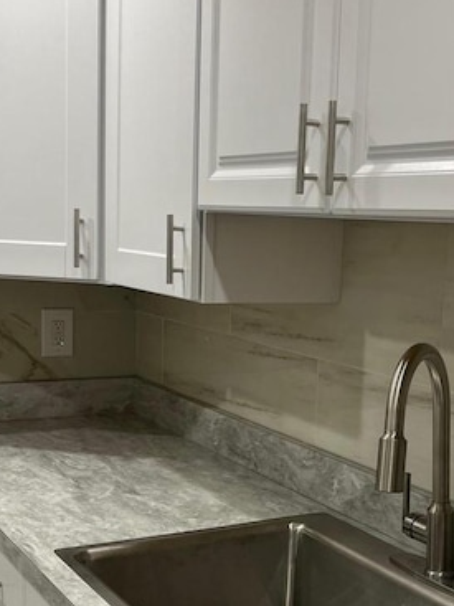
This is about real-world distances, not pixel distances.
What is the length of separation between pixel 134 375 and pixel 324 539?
4.09ft

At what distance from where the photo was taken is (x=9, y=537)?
5.96ft

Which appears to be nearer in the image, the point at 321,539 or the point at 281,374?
the point at 321,539

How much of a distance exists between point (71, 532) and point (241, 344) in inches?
28.7

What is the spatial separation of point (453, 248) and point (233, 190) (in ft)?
1.24

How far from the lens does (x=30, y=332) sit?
2.84 m

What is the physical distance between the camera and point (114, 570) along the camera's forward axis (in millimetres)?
1735

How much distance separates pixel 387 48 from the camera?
1.39 m

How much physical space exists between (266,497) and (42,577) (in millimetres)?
569

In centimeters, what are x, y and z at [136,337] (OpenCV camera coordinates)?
(-25, 10, 297)

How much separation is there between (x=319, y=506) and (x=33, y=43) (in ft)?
3.82

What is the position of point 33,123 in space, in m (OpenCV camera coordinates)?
(-0.42, -0.39, 2.37)

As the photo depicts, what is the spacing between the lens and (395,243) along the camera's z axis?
1891 mm

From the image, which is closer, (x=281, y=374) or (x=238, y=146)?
(x=238, y=146)

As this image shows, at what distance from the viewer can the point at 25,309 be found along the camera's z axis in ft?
9.28

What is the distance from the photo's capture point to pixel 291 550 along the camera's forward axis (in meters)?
1.87

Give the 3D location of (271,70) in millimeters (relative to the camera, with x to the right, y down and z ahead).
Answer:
(70, -358, 1673)

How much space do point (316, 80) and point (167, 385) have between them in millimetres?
1381

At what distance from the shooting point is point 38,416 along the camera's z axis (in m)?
2.84

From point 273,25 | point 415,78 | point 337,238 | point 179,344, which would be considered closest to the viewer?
point 415,78

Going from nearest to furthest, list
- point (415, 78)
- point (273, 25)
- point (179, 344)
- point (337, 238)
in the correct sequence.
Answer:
point (415, 78) < point (273, 25) < point (337, 238) < point (179, 344)

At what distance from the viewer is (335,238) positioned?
206 centimetres

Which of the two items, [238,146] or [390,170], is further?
[238,146]
